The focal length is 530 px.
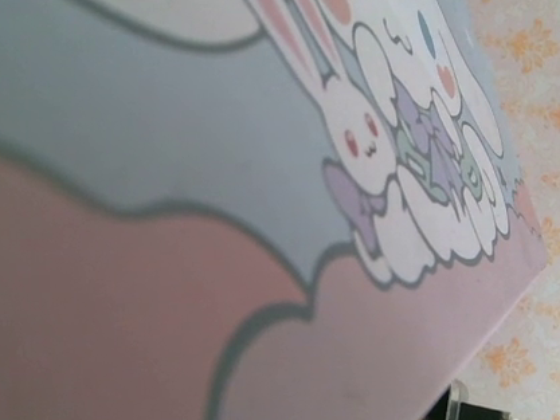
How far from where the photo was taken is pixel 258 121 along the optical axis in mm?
72

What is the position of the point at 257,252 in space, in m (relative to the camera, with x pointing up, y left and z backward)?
(-0.005, 0.003, -0.064)

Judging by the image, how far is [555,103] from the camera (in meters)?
0.59

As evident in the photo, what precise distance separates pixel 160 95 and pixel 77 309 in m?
0.03

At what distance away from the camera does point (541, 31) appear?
59.3cm

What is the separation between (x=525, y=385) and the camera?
59.1 centimetres

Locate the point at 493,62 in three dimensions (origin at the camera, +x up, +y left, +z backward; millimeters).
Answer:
(170, -246, -610)

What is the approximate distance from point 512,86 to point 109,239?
0.64 m

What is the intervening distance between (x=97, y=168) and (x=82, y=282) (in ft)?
0.04

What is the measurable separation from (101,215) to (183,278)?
1.1 centimetres

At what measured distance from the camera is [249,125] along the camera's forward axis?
7.0cm

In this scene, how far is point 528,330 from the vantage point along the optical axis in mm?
592

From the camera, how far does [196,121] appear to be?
6.2 centimetres

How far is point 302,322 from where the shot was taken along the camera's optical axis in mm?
65

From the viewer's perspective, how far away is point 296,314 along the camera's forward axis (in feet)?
0.21

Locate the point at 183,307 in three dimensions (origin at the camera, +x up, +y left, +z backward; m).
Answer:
(-0.010, 0.010, -0.054)
